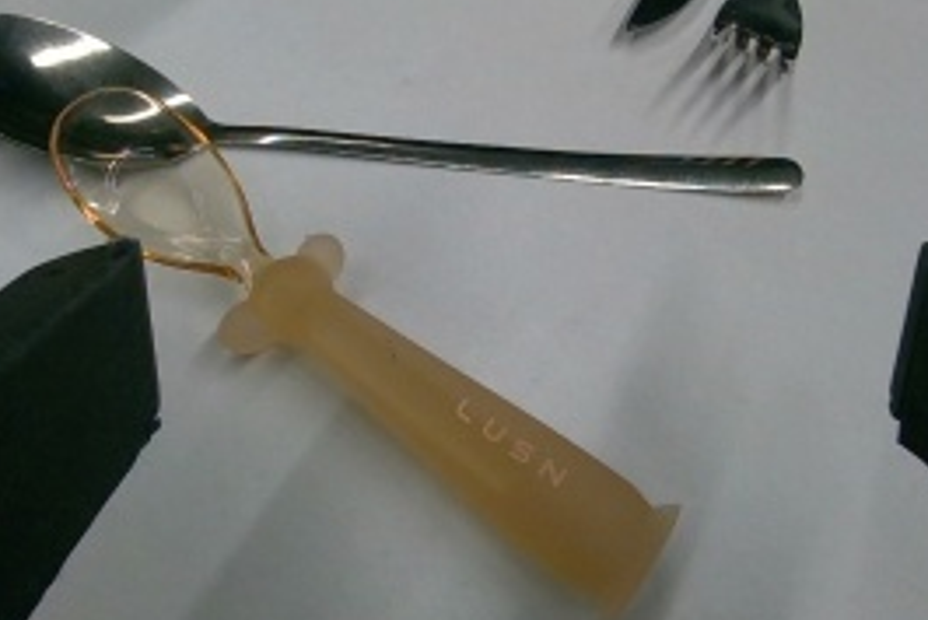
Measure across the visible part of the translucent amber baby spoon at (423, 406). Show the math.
Actual span ≈ 13.0 cm
Opposite edges: (59, 115), (639, 579)
Span in the image = √((639 - 59)² + (579 - 115)²) = 743 px
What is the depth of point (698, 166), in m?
0.180
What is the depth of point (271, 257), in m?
0.145
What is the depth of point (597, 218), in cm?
16.8
